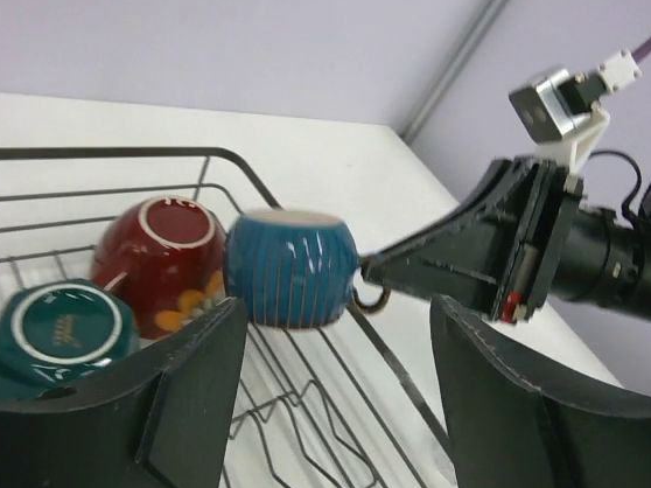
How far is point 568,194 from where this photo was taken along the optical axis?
0.25 meters

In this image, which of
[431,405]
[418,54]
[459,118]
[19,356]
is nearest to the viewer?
[19,356]

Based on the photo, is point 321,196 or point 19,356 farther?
point 321,196

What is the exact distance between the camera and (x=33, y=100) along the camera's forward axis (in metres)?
0.52

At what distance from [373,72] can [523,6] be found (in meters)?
0.28

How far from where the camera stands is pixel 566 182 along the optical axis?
0.809 ft

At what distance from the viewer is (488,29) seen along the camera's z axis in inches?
32.08

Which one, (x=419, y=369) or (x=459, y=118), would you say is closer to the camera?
(x=419, y=369)

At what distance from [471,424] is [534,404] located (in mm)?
37

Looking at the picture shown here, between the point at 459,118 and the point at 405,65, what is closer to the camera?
the point at 405,65

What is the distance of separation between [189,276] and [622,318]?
663 mm

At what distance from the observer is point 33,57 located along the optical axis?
0.50 meters

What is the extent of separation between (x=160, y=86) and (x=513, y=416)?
62.6 cm

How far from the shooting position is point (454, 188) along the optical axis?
904mm

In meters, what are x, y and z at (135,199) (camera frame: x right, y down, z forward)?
(-0.202, -0.048, 0.487)

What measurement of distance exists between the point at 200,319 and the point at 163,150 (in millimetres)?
307

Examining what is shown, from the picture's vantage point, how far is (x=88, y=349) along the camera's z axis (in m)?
0.22

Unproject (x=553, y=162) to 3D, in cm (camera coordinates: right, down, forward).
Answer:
(13.0, -4.6, 25.7)

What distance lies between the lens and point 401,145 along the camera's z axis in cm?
89.1

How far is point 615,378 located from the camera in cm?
67.5

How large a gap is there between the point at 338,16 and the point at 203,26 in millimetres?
204

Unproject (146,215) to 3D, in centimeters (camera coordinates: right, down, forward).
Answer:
(-13.3, -2.1, 34.0)

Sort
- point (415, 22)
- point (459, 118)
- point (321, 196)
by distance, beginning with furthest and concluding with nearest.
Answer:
1. point (459, 118)
2. point (415, 22)
3. point (321, 196)
